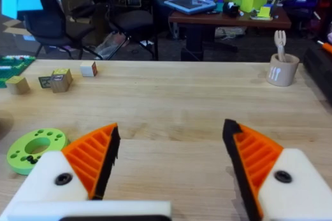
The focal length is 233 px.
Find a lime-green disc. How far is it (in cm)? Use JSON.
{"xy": [36, 147], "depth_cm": 39.6}
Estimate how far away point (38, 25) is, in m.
2.077
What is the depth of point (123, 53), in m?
2.828
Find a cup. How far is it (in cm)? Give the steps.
Position in the image: (279, 69)
Opposite edges: (276, 86), (286, 54)
Span in the image = √((286 - 276)² + (86 - 54)²) = 34 px
True span ≈ 7.9 cm
Depth = focal length · true span / span in the image = 233 · 7.9 / 34 = 54.1 cm
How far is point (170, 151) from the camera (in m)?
0.395
